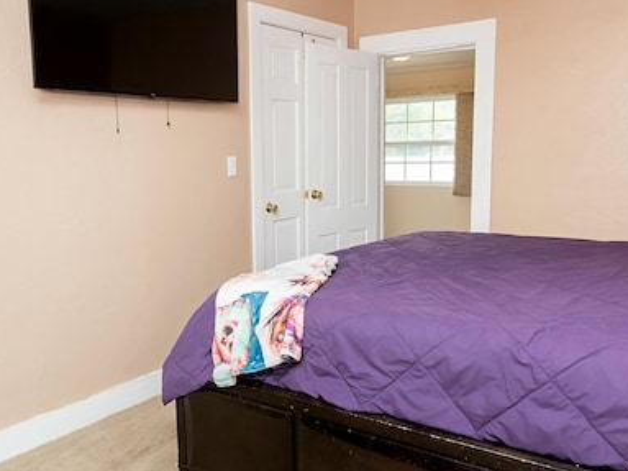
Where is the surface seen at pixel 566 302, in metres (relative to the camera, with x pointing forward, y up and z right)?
(1.90, -0.20, 0.75)

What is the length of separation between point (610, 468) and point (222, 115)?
8.88 ft

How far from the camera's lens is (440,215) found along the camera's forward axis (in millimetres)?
6961

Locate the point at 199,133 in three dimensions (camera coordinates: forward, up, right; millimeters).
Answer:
(3440, 563, -639)

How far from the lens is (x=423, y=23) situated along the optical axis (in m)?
4.30

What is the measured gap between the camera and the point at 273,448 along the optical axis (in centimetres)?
205

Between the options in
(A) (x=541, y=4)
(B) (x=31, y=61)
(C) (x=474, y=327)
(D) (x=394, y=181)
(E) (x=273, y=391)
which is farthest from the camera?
(D) (x=394, y=181)

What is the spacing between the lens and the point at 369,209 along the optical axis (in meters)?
4.70

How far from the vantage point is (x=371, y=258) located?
8.76 ft

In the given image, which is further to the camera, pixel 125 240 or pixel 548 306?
pixel 125 240

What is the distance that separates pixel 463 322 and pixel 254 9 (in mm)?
2621

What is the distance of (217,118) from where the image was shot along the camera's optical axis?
3544 mm

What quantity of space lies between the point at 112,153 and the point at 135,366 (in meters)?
1.10

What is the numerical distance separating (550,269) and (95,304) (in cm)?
202

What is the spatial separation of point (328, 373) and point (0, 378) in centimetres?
153

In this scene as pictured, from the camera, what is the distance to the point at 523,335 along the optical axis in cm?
164

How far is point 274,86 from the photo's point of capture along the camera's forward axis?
3.86 metres

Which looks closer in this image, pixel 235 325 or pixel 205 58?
pixel 235 325

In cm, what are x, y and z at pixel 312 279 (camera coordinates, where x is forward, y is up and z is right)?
(217, -15, -1)

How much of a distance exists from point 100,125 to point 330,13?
2095 mm

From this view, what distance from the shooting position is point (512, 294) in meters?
2.01

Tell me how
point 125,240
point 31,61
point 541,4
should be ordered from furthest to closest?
point 541,4 → point 125,240 → point 31,61

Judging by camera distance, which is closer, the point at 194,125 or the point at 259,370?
the point at 259,370
